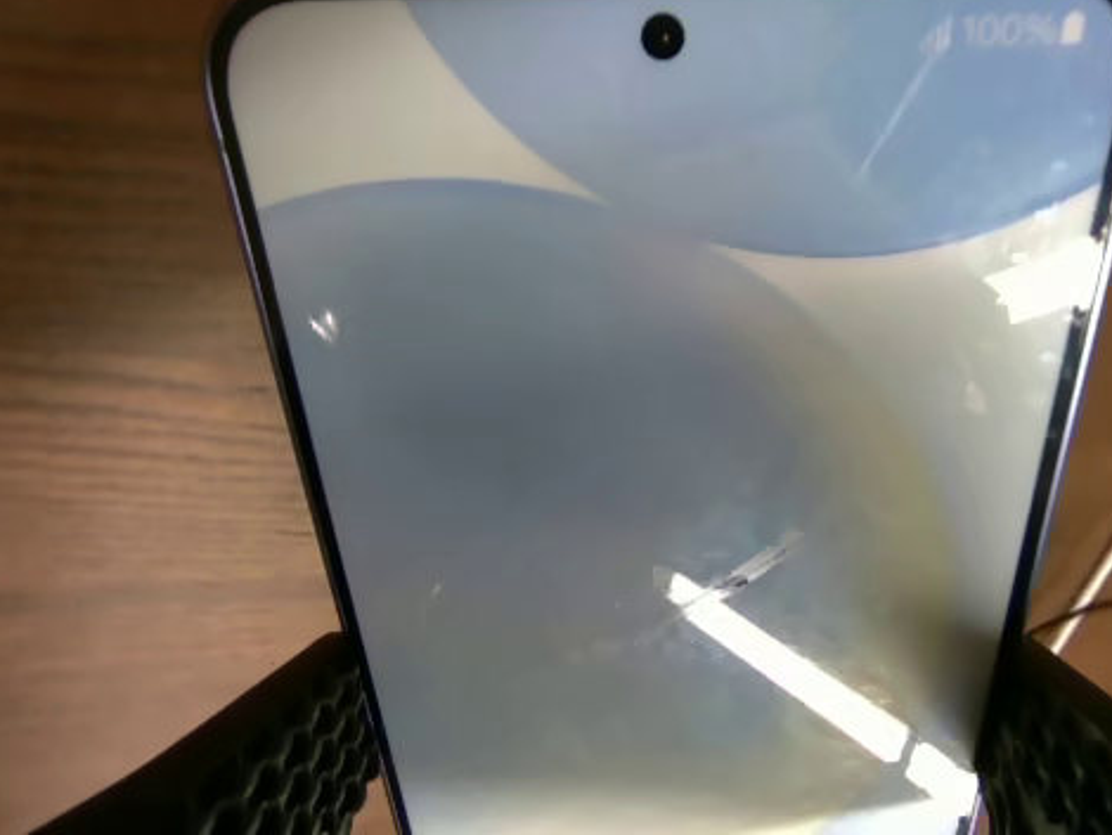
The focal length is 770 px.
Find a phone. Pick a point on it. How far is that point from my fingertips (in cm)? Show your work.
Where the fingertips would meet: pixel (647, 682), depth ≈ 9.5 cm
Phone: pixel (682, 230), depth ≈ 6.7 cm
Forward = object depth − fingertip depth = 6.7 − 9.5 = -2.8 cm
Right of the fingertips ≈ 0.3 cm
Down from the fingertips ≈ -4.9 cm
Straight-line distance = √(forward² + right² + down²) = √((-2.8)² + 0.3² + (-4.9)²) = 5.7 cm
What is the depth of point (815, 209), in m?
0.065
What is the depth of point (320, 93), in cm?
6.3
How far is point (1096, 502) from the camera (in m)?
0.459
